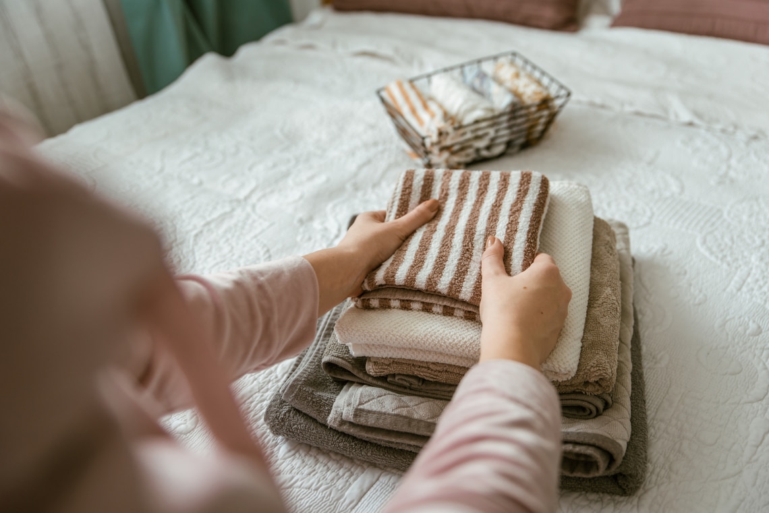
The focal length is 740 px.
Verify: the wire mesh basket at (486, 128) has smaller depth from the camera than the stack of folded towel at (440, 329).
no
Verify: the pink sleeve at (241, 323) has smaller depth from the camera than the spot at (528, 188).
yes
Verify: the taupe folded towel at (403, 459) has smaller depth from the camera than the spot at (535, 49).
yes
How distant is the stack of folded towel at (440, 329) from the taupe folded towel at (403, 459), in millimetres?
129 millimetres
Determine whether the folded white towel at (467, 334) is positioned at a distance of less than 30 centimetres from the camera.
no
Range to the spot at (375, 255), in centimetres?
78.9 centimetres
